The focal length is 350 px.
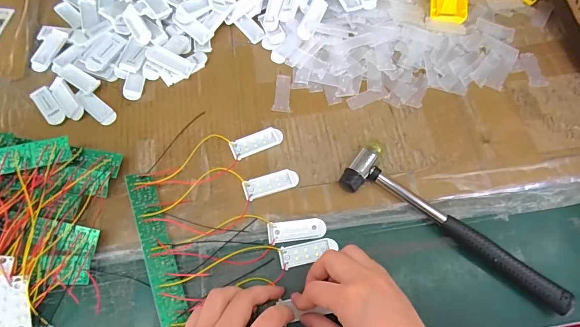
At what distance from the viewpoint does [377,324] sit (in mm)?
247

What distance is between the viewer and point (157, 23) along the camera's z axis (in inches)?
16.85

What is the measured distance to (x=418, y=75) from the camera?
16.31 inches

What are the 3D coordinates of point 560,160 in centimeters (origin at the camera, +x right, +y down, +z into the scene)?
(29.3, -0.3, 37.9)

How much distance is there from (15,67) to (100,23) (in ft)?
0.36

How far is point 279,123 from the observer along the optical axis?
398 millimetres

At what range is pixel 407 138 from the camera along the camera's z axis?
15.47 inches

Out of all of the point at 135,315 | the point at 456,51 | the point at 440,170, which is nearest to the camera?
the point at 135,315

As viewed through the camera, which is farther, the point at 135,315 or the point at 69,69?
the point at 69,69

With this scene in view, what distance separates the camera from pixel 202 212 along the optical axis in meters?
0.36

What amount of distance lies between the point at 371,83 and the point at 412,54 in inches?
2.47

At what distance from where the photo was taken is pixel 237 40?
44.1cm

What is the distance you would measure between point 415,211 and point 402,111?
4.55 inches

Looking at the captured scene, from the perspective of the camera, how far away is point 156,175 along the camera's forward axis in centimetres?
37.1

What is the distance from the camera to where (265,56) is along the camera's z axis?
42.9 cm

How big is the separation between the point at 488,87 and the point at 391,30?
0.430 ft

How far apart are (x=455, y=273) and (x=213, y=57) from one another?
360 mm

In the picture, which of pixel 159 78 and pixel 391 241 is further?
pixel 159 78

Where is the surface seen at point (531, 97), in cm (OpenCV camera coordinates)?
(28.1, -7.6, 40.9)

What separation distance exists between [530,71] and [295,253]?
0.35 meters

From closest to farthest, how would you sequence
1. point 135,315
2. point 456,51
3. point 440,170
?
point 135,315, point 440,170, point 456,51

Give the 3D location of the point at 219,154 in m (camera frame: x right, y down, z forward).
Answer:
(-0.078, -0.010, 0.387)

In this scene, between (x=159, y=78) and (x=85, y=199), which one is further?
(x=159, y=78)
